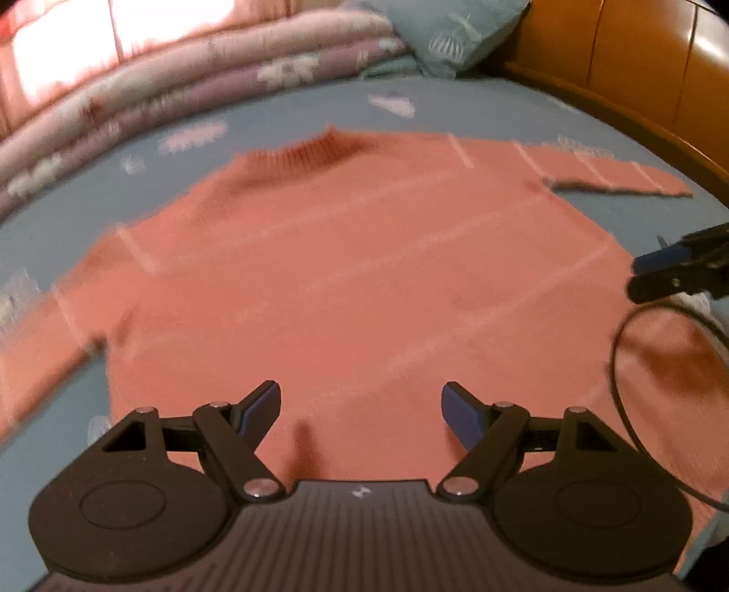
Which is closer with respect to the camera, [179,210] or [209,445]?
[209,445]

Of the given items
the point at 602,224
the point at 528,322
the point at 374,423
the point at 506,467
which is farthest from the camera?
the point at 602,224

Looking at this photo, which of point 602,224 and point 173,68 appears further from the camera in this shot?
point 173,68

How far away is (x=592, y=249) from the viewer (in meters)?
0.264

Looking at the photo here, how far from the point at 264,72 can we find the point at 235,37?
5.25 inches

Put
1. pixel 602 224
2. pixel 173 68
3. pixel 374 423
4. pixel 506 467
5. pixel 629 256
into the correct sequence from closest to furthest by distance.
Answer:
1. pixel 506 467
2. pixel 374 423
3. pixel 629 256
4. pixel 602 224
5. pixel 173 68

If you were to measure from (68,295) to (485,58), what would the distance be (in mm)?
1164

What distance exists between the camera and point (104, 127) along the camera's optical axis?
1.845ft

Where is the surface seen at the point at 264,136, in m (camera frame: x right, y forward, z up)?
(-0.156, 0.495, 0.279)

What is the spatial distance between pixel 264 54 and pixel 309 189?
2.024 ft

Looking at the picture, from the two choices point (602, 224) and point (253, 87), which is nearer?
point (602, 224)

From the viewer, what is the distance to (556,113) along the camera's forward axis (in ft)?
1.937

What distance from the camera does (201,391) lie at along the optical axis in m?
0.196

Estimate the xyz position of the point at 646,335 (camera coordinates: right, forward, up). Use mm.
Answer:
(233, 202, -24)

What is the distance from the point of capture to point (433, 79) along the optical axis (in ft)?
2.470

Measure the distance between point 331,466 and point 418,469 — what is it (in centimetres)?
4.6

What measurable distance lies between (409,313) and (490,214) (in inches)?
5.84

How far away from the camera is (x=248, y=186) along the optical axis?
354 millimetres

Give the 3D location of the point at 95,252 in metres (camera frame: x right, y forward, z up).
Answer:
(-0.288, 0.285, 0.059)

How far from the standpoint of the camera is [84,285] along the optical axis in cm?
26.6

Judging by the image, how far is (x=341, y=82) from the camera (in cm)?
75.0

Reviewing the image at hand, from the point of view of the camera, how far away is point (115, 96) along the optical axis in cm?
52.6

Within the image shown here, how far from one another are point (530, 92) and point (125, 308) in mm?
995
